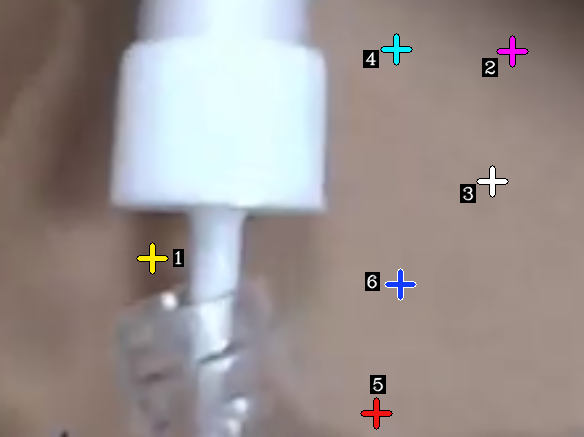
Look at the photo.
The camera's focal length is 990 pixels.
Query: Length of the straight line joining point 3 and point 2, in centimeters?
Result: 1.7 centimetres
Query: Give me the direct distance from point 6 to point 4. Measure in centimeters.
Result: 3.2 centimetres
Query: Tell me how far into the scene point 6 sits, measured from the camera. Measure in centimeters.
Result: 14.2 centimetres
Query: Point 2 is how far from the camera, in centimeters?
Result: 13.8 centimetres
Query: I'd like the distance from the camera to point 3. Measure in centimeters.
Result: 14.0 centimetres
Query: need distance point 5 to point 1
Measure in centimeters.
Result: 3.9 centimetres
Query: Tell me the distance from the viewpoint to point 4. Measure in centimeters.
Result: 13.9 centimetres
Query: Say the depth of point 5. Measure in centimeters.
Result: 14.3 centimetres
